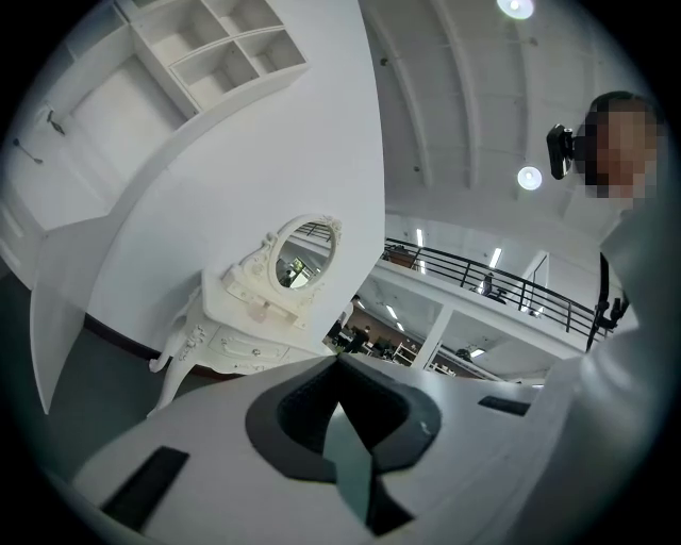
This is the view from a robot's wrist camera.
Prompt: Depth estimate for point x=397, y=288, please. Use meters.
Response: 3.855

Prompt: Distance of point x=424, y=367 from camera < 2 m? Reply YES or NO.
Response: NO

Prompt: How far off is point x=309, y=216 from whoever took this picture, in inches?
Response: 41.9

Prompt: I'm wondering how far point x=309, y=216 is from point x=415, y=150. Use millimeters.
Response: 4775

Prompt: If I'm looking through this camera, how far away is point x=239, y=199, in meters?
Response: 0.774

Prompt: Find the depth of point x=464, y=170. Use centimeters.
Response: 332.9

